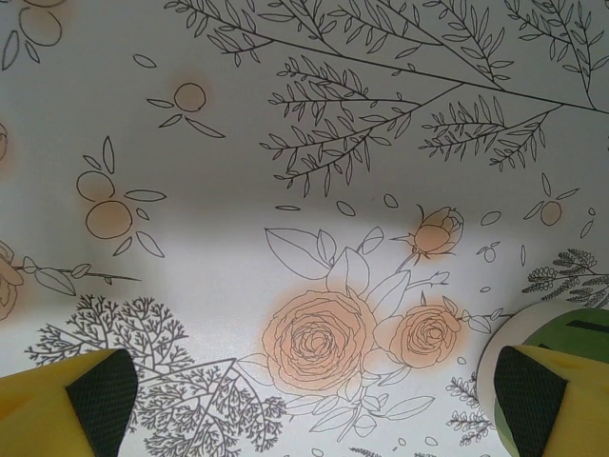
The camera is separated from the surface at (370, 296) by 5.1 inches.
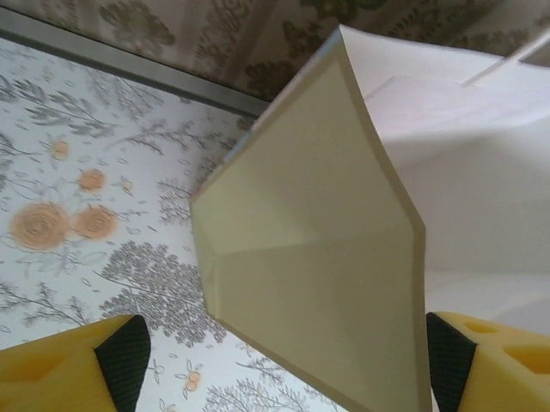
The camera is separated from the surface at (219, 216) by 8.8 inches.
